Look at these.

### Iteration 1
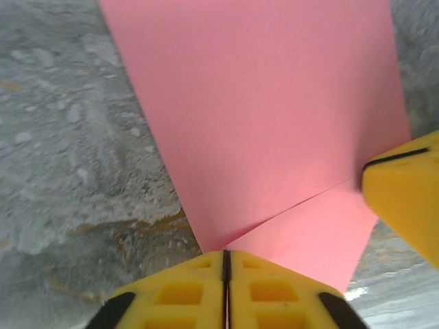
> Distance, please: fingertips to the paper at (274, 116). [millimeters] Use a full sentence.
The Euclidean distance from the gripper fingertips to the paper at (274, 116) is 55 mm.

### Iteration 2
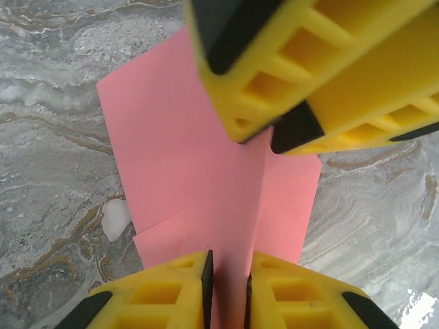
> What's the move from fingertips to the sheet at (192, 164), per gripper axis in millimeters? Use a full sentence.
Getting the fingertips onto the sheet at (192, 164) requires moving 16 mm to the left, 17 mm up and 45 mm forward.

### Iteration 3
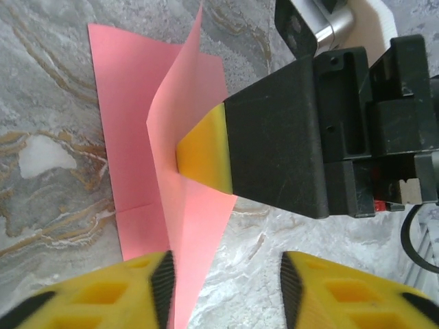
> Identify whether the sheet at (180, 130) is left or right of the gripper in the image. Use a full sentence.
In this image, the sheet at (180, 130) sits on the gripper's left.
